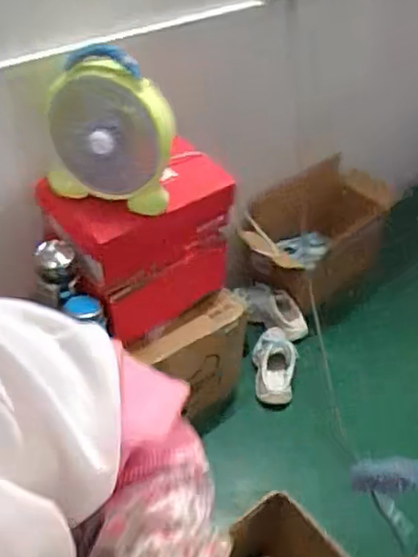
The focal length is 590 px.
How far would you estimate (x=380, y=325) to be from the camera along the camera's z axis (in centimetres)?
160.2

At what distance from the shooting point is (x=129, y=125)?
1052mm

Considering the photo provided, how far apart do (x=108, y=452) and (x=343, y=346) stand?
1396 millimetres

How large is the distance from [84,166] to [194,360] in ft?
1.503

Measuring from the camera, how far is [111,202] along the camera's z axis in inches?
44.48

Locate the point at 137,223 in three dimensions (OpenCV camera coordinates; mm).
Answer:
(-132, -96, 1141)

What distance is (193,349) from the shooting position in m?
1.298

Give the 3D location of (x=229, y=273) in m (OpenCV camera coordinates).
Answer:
(0.058, -0.005, 1.662)

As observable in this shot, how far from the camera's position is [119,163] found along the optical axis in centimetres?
108.6

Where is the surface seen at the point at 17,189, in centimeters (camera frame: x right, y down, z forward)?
(-36.0, -15.9, 118.0)

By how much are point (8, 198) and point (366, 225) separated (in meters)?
0.939

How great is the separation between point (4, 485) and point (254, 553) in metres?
1.001

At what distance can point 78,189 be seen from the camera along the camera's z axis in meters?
1.143

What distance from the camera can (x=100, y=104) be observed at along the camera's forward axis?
1.040 m

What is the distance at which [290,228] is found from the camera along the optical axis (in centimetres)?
175.9

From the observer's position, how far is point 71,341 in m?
0.310

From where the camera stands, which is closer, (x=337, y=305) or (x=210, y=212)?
(x=210, y=212)

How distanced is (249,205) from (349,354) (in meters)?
0.501

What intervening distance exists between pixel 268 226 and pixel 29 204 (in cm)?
77.4
